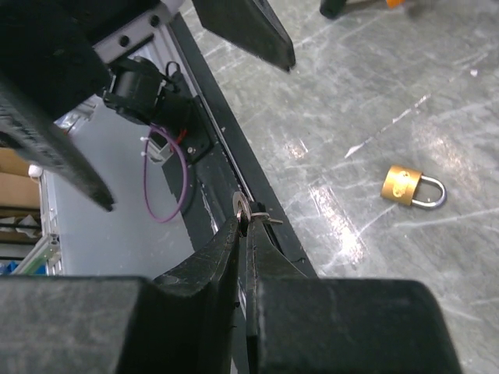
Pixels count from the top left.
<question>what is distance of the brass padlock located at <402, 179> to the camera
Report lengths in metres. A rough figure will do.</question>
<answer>around 0.32 m</answer>
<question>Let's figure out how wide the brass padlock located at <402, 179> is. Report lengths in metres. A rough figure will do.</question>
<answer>around 0.04 m</answer>
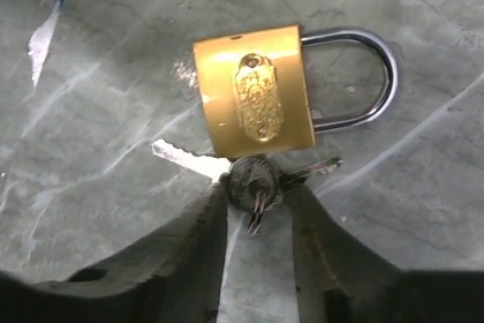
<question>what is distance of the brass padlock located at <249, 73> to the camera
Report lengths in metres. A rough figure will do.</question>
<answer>around 0.13 m</answer>
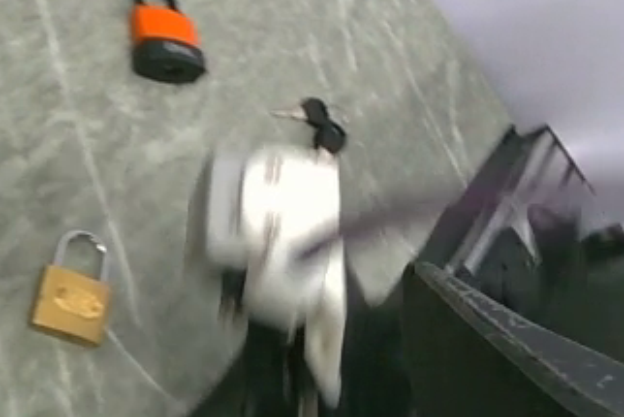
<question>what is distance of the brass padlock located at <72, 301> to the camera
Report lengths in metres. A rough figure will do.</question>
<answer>around 0.37 m</answer>
